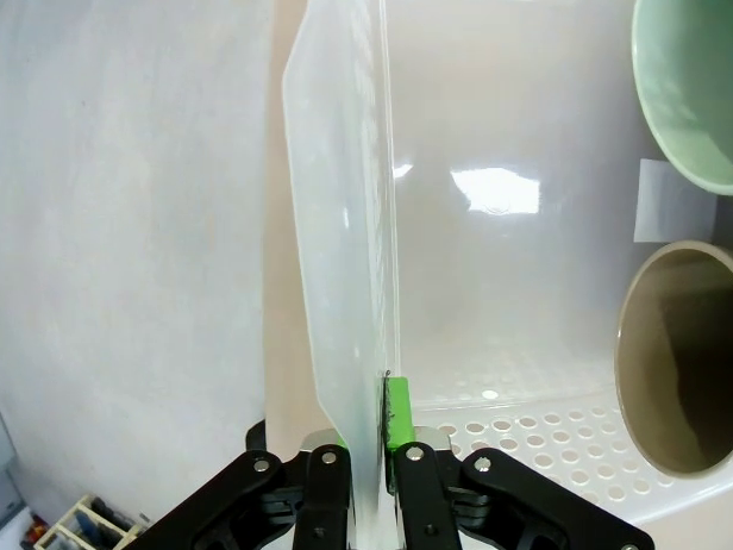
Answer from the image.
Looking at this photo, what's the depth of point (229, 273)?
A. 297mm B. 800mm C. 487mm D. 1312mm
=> D
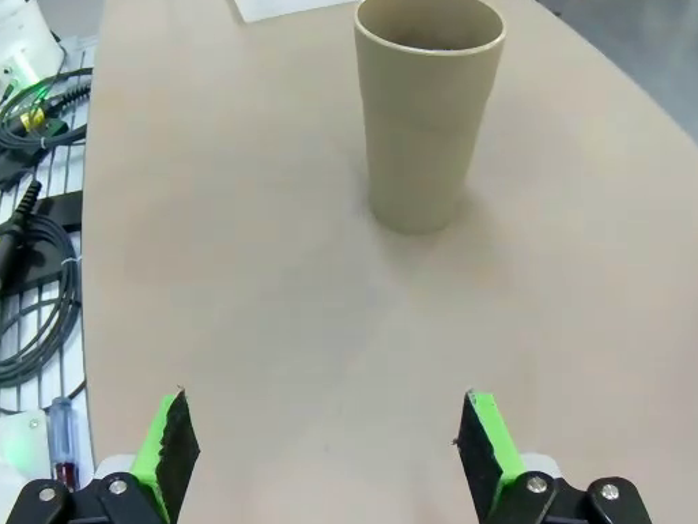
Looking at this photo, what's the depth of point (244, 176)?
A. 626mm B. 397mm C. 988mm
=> B
